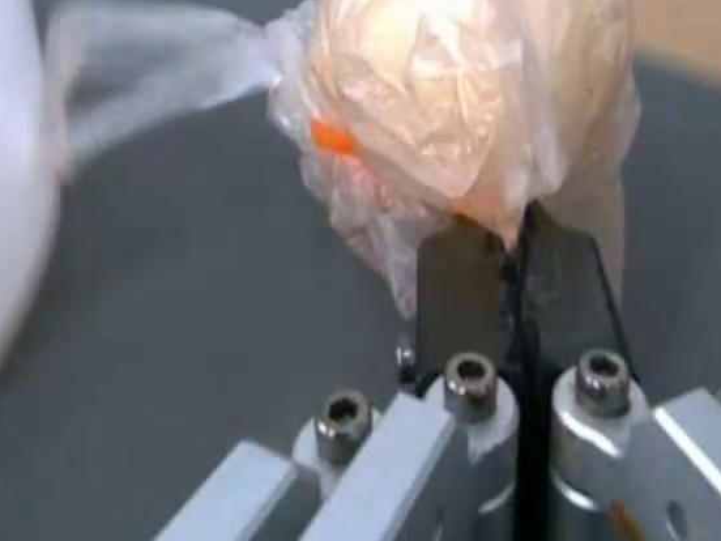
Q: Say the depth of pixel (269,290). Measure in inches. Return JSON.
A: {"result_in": 6.8}
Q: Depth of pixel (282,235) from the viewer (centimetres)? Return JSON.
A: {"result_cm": 18.4}
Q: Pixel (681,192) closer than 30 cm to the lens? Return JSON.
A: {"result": true}
